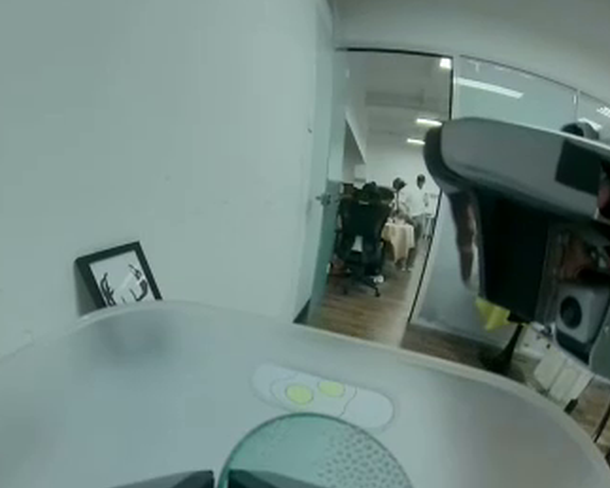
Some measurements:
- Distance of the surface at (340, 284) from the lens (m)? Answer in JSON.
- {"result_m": 2.75}
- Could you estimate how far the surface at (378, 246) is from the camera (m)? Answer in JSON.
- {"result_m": 2.65}
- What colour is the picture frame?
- The picture frame is black.
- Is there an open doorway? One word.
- Yes
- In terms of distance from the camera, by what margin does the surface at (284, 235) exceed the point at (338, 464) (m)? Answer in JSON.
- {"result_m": 1.29}
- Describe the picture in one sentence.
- A pale tabletop with a translucent greenish round object and a flat piece showing two yellow ovals stands by a white wall, with an open doorway behind leading to a room with people and an office chair.
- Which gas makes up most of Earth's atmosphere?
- Nitrogen
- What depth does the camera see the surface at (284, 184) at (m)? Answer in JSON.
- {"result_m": 1.31}
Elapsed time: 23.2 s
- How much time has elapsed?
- The elapsed time is 23.2 s.
